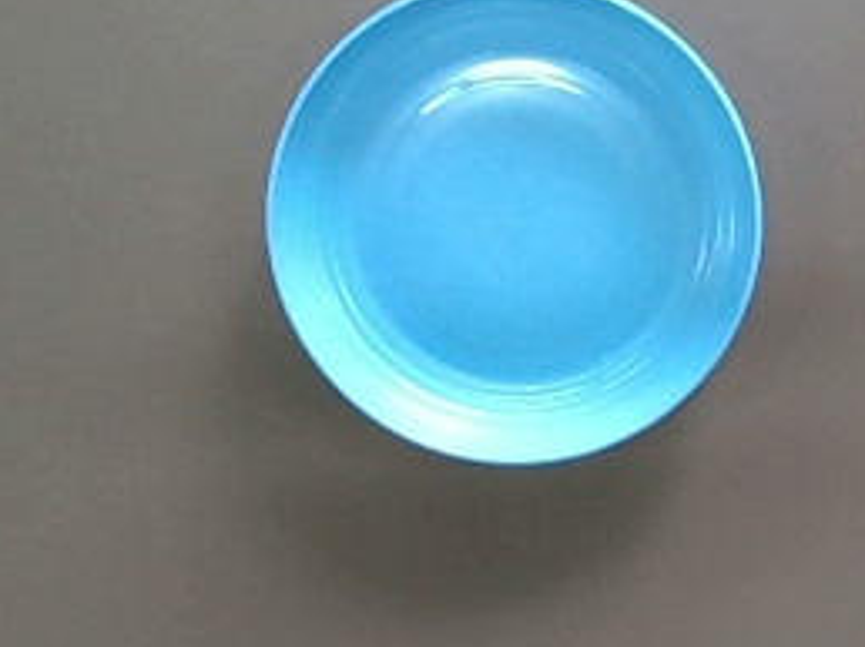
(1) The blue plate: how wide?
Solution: Roughly 0.197 metres.
